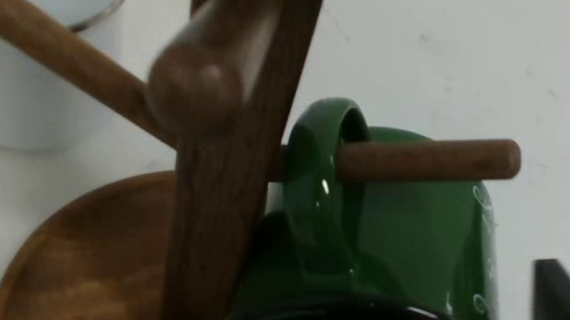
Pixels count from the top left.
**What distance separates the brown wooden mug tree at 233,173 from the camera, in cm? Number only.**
15.8

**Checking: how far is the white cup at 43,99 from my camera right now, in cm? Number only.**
26.8

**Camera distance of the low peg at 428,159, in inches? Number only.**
6.3

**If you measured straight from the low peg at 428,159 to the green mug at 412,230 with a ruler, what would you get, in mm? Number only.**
28

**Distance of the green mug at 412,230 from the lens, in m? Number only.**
0.183

